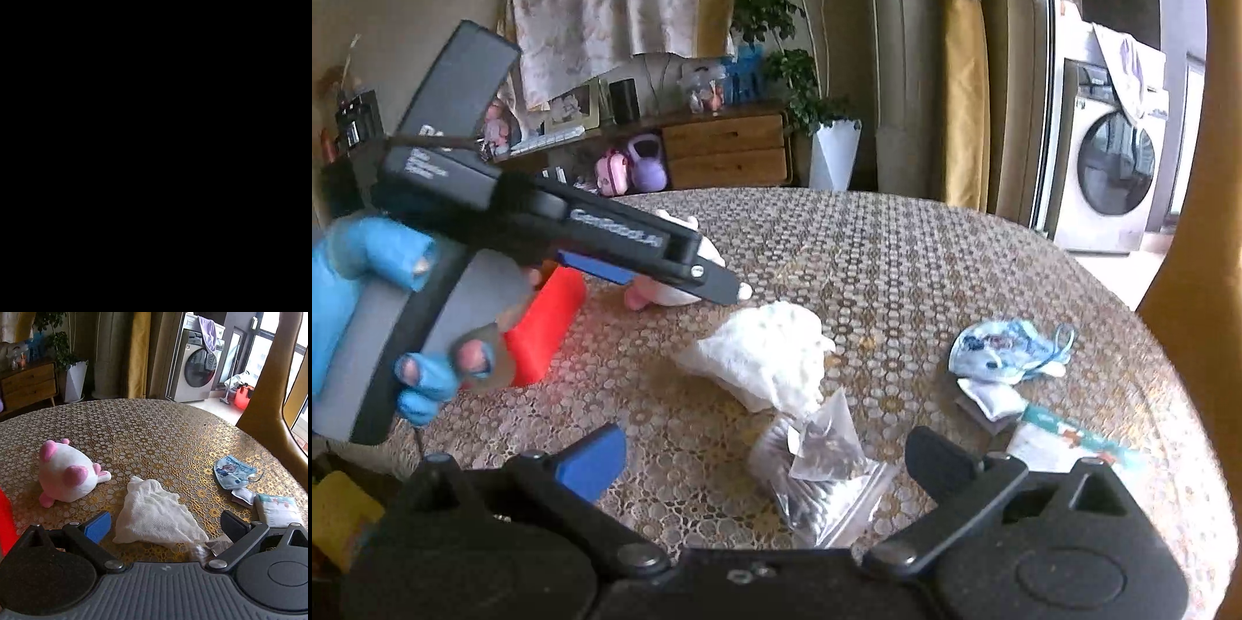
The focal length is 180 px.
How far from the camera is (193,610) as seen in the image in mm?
35

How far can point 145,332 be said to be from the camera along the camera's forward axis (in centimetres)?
116.2

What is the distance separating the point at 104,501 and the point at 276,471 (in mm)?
446

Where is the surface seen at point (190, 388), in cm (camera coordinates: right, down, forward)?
(37.7, -84.3, 176.3)

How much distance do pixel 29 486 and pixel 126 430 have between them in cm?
27.4

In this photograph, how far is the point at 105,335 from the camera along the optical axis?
1194 millimetres

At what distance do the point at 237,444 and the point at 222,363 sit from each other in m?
1.99

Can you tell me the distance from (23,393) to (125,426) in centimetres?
132.1

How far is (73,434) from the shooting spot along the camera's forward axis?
41.5 cm

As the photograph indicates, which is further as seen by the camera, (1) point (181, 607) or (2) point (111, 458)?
(2) point (111, 458)

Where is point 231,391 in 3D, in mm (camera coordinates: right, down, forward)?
(1080, -1070, 2178)

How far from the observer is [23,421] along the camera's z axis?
442 millimetres

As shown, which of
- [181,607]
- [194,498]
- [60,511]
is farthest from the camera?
[194,498]

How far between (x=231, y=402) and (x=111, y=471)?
2388 mm

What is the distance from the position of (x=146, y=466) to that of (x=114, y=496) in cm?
9.9

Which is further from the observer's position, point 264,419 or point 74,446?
point 264,419

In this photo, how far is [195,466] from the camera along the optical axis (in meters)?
0.38

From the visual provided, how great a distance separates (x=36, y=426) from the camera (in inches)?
16.76

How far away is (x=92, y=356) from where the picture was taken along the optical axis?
4.633 ft

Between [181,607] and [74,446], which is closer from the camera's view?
[181,607]

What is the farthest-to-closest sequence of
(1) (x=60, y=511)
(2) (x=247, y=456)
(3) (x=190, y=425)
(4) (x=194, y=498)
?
(3) (x=190, y=425) > (2) (x=247, y=456) > (4) (x=194, y=498) > (1) (x=60, y=511)

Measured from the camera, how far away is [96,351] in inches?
52.43

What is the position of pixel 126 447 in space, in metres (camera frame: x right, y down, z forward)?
(-0.064, -0.043, 0.403)
